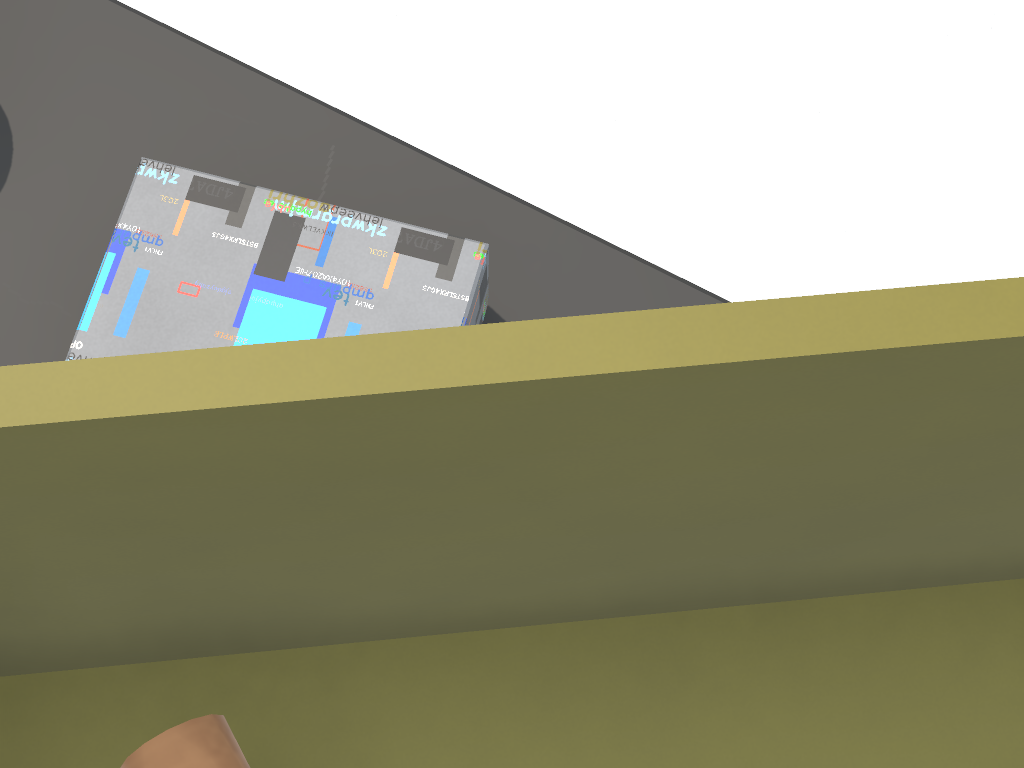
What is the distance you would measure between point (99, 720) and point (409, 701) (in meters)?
0.071

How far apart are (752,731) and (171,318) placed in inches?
6.46

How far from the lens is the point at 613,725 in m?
0.430

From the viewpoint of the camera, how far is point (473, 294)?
1.410ft

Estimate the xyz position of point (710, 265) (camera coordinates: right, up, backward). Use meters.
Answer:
(0.147, 0.088, -1.379)

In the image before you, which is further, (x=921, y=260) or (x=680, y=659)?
(x=921, y=260)

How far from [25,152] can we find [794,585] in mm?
225

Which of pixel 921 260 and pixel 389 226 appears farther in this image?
pixel 921 260

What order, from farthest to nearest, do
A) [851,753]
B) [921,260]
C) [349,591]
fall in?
1. [921,260]
2. [851,753]
3. [349,591]

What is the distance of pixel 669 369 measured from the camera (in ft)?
0.927

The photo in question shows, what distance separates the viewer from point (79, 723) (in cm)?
42.8

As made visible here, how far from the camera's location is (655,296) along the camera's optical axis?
1.544 ft

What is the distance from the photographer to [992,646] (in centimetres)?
43.8

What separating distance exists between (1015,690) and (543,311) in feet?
0.479

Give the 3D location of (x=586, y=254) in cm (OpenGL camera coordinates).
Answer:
(1.9, 3.3, -47.4)

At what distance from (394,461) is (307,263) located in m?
0.130

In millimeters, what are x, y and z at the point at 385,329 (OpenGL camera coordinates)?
(-29, 12, -426)

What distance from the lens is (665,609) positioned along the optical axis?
0.436 meters

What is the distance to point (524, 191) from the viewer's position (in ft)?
4.586

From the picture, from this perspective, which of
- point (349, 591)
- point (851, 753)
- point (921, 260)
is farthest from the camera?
point (921, 260)

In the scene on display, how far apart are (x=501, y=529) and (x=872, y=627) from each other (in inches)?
4.85

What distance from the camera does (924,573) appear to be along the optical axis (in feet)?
1.405

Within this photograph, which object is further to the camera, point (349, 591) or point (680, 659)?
point (680, 659)
